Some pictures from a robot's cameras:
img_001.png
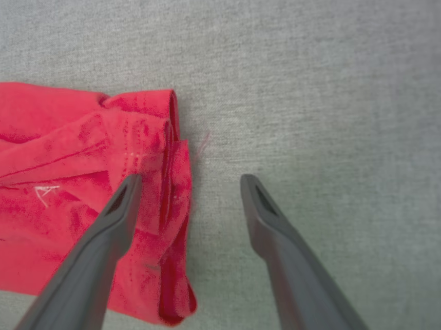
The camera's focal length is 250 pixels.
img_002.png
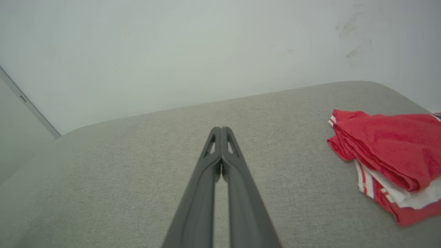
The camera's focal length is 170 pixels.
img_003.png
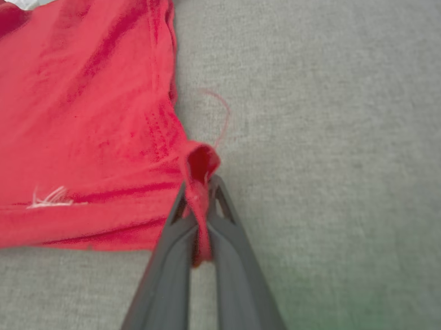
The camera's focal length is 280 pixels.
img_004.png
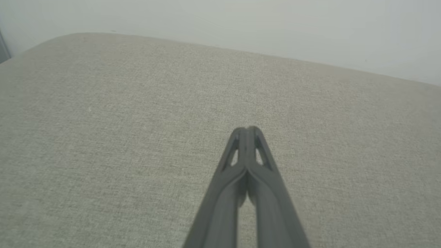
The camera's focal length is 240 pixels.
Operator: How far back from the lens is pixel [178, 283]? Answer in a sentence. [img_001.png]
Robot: Looking through the camera, pixel [178, 283] is about 11.3 centimeters away.
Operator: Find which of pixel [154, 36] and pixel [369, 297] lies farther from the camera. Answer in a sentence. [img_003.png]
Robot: Of pixel [154, 36] and pixel [369, 297], the more remote from the camera is pixel [154, 36].
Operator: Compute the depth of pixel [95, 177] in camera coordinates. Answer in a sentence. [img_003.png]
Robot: The camera is separated from pixel [95, 177] by 13.8 centimeters.
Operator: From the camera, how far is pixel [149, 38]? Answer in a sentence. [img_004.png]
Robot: The distance between the lens and pixel [149, 38] is 48.9 centimeters.
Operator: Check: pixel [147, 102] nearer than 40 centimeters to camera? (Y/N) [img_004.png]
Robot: Y
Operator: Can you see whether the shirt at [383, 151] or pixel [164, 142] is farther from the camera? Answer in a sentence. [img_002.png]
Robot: Comparing pixel [164, 142] and the shirt at [383, 151], the more distant object is pixel [164, 142].
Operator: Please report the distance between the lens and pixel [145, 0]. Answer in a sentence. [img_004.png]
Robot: Along the camera's viewing axis, pixel [145, 0] is 61.1 centimeters out.
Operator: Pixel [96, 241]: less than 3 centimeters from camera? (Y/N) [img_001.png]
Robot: N
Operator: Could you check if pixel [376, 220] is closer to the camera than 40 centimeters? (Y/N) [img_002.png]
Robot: Y
